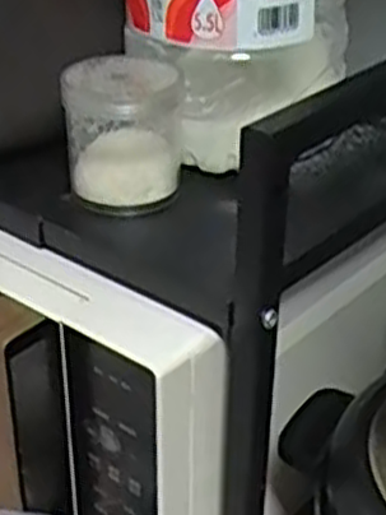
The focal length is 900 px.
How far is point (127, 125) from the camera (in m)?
0.597
